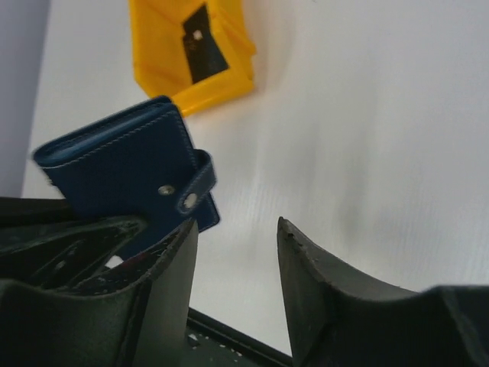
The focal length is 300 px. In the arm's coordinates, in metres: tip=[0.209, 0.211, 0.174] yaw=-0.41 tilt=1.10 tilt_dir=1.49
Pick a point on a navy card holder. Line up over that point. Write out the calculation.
Navy card holder: pixel (133, 162)
Where the gripper would land: (329, 226)
Error right in the image ≈ -0.052 m
Error up in the image ≈ 0.034 m
Image right, in the arm's axes = (cos(yaw), sin(yaw)) = (cos(-0.41), sin(-0.41)) = (0.917, -0.399)
Image up, in the arm's axes = (-sin(yaw), cos(yaw)) = (0.399, 0.917)
Move = error right · image right + error up · image up = -0.052 · (0.917, -0.399) + 0.034 · (0.399, 0.917) = (-0.034, 0.052) m
Goal = tip + move = (0.209, 0.211) + (-0.034, 0.052) = (0.175, 0.263) m
Length of the move = √((-0.034)² + 0.052²) = 0.062 m
Lined up already (within 0.02 m)? 0.062 ≥ 0.02, so no
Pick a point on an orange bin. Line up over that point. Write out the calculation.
Orange bin: pixel (194, 50)
Where the gripper would land: (329, 226)
Error right in the image ≈ -0.163 m
Error up in the image ≈ 0.224 m
Image right, in the arm's axes = (cos(yaw), sin(yaw)) = (cos(-0.41), sin(-0.41)) = (0.917, -0.399)
Image up, in the arm's axes = (-sin(yaw), cos(yaw)) = (0.399, 0.917)
Move = error right · image right + error up · image up = -0.163 · (0.917, -0.399) + 0.224 · (0.399, 0.917) = (-0.060, 0.270) m
Goal = tip + move = (0.209, 0.211) + (-0.060, 0.270) = (0.149, 0.481) m
Length of the move = √((-0.060)² + 0.270²) = 0.277 m
Lined up already (within 0.02 m)? 0.277 ≥ 0.02, so no
